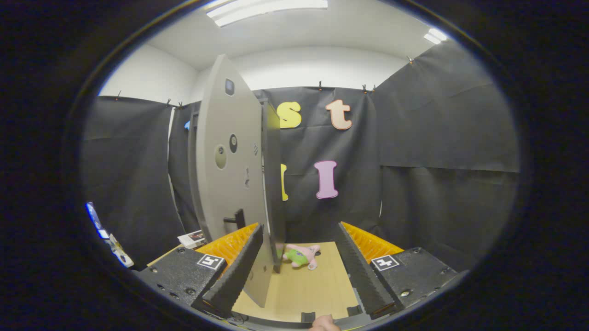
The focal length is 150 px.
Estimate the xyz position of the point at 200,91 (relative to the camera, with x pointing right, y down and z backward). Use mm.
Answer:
(-1183, -1106, -1279)

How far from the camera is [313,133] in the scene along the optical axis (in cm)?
105.9

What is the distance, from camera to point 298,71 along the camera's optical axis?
1.150 metres

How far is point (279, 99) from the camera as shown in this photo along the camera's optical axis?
1041 millimetres

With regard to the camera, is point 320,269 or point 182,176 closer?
point 320,269

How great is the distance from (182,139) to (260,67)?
115.0cm

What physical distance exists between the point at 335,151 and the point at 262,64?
4.382 feet

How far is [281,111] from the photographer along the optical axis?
1044 mm

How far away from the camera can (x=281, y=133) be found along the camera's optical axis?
41.71 inches

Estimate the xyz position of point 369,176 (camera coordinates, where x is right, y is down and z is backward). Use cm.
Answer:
(53.4, 4.5, -105.1)

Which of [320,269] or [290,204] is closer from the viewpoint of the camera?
[320,269]

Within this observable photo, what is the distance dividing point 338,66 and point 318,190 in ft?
4.496

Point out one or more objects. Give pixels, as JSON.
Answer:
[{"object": "light strip", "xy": [265, 8]}, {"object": "wooden table", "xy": [317, 289]}]

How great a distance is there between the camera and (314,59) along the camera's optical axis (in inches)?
44.87

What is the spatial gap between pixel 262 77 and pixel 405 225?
1.873 metres

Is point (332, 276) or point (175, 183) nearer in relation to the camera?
point (332, 276)

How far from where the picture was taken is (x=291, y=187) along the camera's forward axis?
108.1 centimetres

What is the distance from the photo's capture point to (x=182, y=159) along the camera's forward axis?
1011mm
